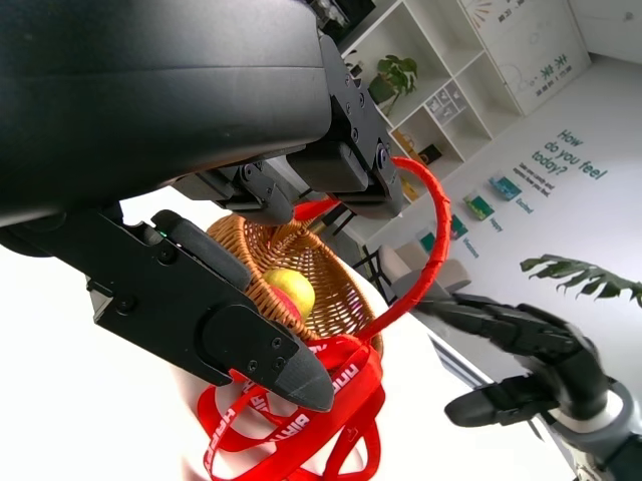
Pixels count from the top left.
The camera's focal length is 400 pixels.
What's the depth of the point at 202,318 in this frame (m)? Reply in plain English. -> It's roughly 0.09 metres from the lens.
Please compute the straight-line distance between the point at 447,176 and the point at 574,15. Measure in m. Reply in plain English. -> Around 1.69 metres, point to point.
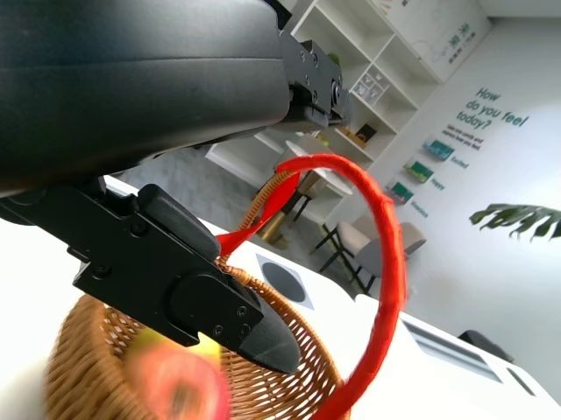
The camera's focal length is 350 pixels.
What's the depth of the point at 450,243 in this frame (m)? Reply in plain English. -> It's roughly 2.85 metres from the lens.
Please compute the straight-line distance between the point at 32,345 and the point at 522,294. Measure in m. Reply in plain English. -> Around 2.75 metres, point to point.
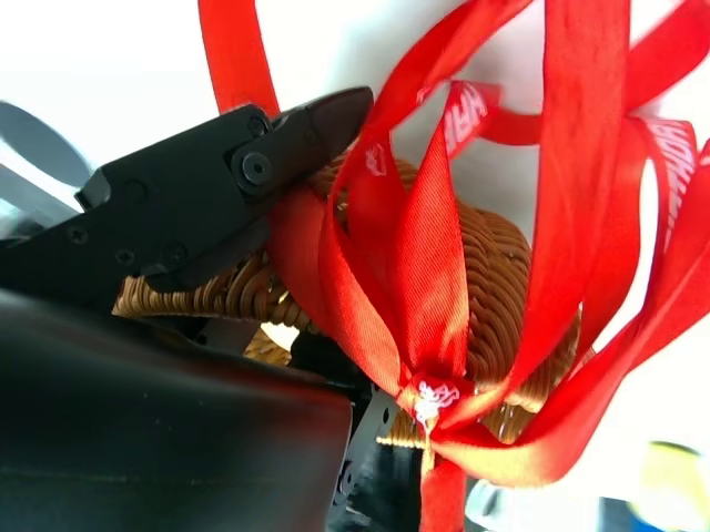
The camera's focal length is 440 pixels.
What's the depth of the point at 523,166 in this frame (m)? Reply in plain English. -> It's roughly 0.19 metres from the lens.
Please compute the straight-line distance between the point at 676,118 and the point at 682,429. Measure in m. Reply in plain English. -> Around 0.31 metres, point to point.
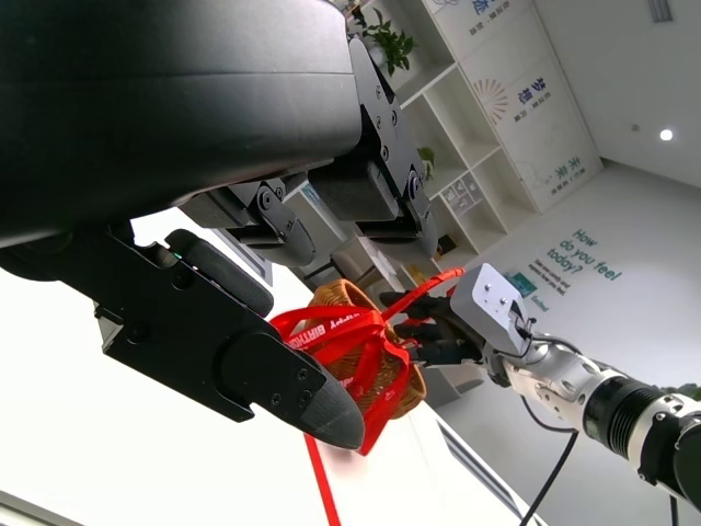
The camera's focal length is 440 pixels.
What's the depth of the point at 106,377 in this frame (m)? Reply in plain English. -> It's roughly 0.26 metres from the lens.
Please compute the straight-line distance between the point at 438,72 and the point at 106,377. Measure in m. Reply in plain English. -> Around 3.78 metres, point to point.
